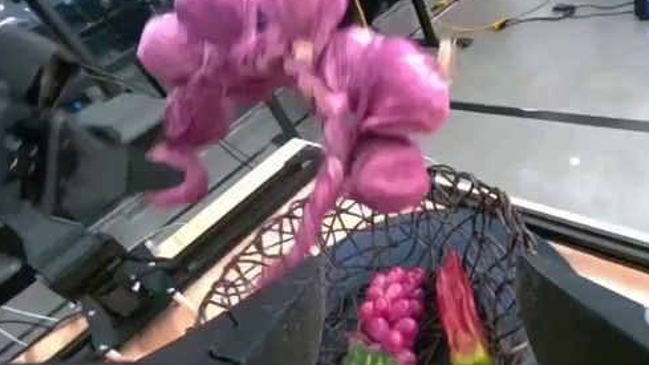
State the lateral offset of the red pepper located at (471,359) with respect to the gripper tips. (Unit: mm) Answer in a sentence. I'd say 55 mm to the right.
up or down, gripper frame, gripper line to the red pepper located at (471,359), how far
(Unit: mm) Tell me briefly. Roughly 179 mm down.
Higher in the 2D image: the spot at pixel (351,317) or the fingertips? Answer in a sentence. In the 2D image, the fingertips appear higher than the spot at pixel (351,317).
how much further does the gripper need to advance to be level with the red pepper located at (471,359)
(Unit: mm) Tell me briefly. 173 mm.
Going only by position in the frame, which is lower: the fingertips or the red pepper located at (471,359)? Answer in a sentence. The red pepper located at (471,359) is lower in the frame.
